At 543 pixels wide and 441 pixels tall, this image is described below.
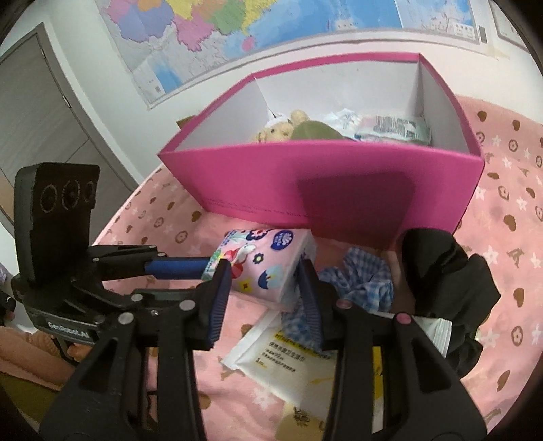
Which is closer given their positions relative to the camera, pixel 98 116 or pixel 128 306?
pixel 128 306

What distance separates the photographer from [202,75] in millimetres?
411

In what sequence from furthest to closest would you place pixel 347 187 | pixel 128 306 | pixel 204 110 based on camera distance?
pixel 204 110
pixel 347 187
pixel 128 306

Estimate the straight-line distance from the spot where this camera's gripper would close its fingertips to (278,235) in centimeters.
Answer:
2.4

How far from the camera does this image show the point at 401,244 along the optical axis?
5.44 inches

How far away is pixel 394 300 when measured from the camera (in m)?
0.12

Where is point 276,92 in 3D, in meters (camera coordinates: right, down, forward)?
(0.024, -0.219, 0.335)

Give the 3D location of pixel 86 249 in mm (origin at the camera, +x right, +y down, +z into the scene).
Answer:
(-158, 32, 135)

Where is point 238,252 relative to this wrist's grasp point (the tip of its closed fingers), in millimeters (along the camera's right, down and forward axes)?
(-18, -10, 10)

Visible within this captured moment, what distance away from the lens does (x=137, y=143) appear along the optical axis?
0.92 m

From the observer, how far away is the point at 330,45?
241 millimetres

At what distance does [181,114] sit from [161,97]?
0.10 meters

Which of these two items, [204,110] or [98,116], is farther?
[98,116]

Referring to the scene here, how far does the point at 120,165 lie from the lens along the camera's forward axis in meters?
1.17

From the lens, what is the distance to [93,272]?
0.12 meters

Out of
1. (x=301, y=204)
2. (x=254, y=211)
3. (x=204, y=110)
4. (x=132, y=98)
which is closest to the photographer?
(x=301, y=204)

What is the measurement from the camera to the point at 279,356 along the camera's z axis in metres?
0.11

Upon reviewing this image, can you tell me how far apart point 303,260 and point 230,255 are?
5.4 centimetres

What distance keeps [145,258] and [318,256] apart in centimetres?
14.9

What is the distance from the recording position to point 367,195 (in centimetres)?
11.8

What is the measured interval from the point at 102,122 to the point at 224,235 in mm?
1393

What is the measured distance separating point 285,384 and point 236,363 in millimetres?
39

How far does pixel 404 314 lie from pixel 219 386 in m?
0.15

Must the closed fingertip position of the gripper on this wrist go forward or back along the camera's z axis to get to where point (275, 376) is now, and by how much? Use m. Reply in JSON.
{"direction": "back", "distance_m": 0.032}

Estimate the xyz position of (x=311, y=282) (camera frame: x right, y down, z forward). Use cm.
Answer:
(2.3, 3.2, 9.2)

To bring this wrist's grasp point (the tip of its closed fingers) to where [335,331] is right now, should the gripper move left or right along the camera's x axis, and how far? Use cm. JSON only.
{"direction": "right", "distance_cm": 2.5}

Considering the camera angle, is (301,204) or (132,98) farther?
(132,98)
